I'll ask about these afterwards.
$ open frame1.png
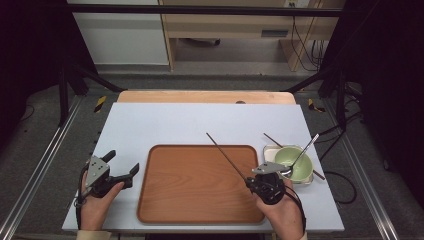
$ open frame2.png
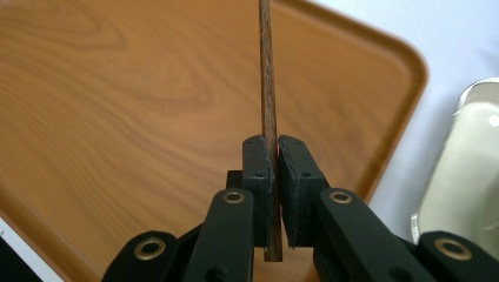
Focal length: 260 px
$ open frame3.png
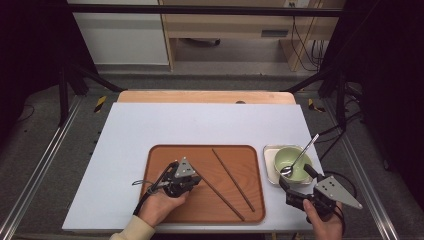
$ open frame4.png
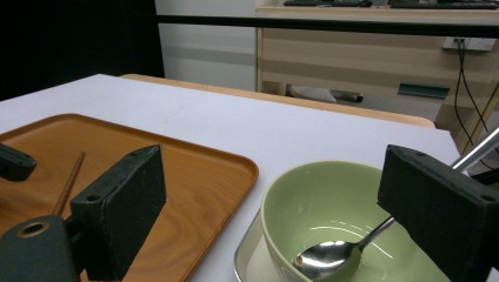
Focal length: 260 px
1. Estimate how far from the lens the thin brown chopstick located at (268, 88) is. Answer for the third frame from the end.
Approximately 11.5 cm
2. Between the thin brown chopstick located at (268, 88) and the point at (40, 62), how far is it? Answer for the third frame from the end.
Approximately 21.4 cm
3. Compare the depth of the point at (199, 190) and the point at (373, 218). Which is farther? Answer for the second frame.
The point at (199, 190)
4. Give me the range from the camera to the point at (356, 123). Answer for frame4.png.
Approximately 41.9 cm
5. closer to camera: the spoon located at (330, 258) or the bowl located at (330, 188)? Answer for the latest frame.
The spoon
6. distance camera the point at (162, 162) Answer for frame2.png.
Approximately 17.4 cm
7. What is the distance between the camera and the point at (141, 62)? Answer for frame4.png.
Approximately 151.6 cm
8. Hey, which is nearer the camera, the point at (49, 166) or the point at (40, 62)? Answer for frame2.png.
The point at (49, 166)
